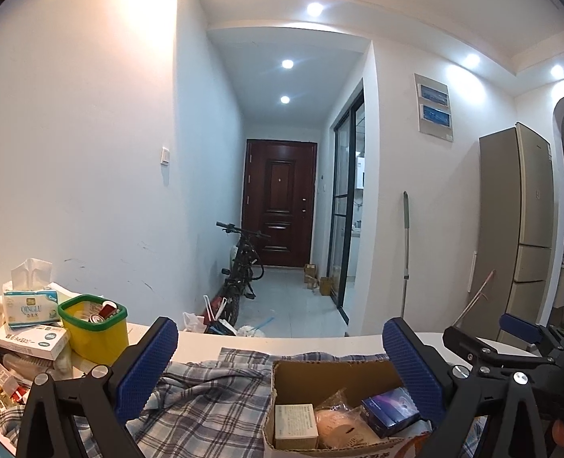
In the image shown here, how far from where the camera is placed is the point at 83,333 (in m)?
0.276

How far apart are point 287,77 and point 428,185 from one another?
1822mm

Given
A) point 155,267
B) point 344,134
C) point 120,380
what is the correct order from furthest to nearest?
1. point 344,134
2. point 155,267
3. point 120,380

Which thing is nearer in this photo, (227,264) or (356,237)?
(356,237)

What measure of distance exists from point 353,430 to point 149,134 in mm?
1268

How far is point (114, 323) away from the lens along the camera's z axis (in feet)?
1.035

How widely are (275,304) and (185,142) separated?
72.41 inches

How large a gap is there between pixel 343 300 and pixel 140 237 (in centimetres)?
215.5

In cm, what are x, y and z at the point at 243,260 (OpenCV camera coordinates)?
(-39.0, 31.7, 248.0)

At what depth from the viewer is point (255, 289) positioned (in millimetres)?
3018

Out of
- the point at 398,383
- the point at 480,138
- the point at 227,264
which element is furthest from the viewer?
the point at 227,264

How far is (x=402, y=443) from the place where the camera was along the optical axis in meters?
0.128

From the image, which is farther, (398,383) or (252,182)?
(252,182)

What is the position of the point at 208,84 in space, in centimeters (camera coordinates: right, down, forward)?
(-59.1, -118.3, 170.0)

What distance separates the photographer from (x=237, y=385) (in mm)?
310

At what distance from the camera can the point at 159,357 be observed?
0.273 ft

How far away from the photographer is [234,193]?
11.088 ft

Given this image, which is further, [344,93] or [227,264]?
[227,264]

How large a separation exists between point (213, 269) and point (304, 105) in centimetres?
242.2

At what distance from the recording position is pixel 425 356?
0.235 feet

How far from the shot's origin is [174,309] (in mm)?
1410

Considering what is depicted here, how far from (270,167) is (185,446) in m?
4.100

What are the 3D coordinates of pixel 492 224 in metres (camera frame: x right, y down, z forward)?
(1.535, -0.068, 1.314)
